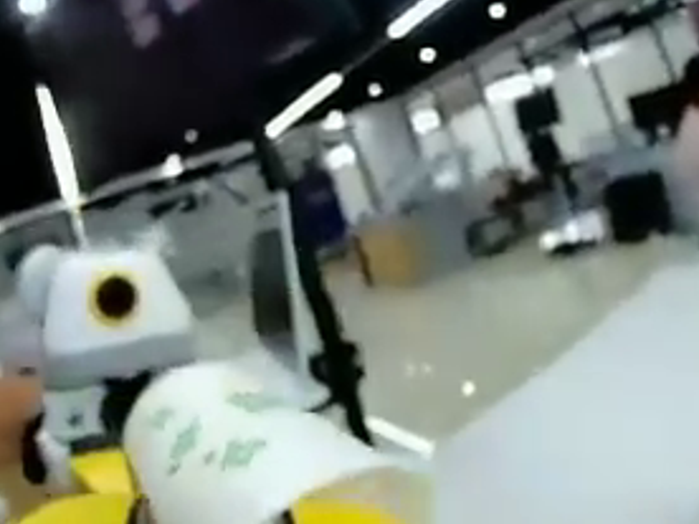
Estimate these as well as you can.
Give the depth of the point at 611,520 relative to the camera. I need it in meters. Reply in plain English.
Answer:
The point at 611,520 is at a depth of 0.447 m.
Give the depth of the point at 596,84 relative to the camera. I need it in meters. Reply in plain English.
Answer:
The point at 596,84 is at a depth of 5.234 m.
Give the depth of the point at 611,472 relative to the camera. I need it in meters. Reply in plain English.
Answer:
The point at 611,472 is at a depth of 0.526 m.
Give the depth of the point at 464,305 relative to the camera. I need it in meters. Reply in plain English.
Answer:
The point at 464,305 is at a depth of 4.499 m.
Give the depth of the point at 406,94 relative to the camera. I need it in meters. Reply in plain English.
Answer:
The point at 406,94 is at a depth of 5.877 m.
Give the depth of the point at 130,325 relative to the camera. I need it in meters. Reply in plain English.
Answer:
The point at 130,325 is at a depth of 0.243 m.
